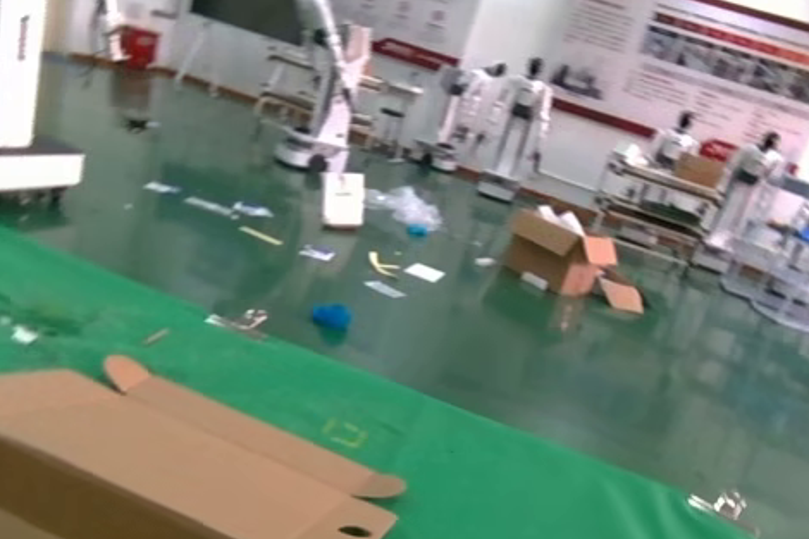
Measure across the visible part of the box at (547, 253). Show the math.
Physical size ≈ 58.7 cm
Opposite edges: (512, 241), (598, 271)
Size in the image = √((598 - 512)² + (271 - 241)²) = 91 px
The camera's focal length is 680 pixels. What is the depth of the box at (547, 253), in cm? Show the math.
Depth = focal length × physical size / size in the image = 680 × 58.7 / 91 = 438.6 cm
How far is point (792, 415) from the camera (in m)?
3.814
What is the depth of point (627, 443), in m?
2.760
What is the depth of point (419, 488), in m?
0.618
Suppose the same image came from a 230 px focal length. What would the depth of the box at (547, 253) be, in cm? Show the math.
Depth = focal length × physical size / size in the image = 230 × 58.7 / 91 = 148.4 cm
